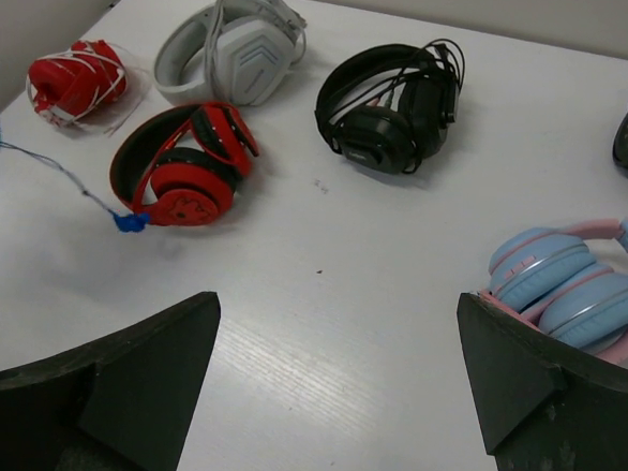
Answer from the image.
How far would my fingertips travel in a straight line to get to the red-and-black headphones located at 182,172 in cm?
33.5 centimetres.
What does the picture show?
Several pairs of headphones in different colours lie on a white table, with two dark gripper fingers in the foreground.
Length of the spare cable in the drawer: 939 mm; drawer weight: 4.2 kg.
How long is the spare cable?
939 mm
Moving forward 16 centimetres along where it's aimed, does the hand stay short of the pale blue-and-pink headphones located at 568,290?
No.
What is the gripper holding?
Nothing.
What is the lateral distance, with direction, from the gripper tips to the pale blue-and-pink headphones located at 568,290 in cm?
17.4 centimetres right.
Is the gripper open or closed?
The gripper is open.
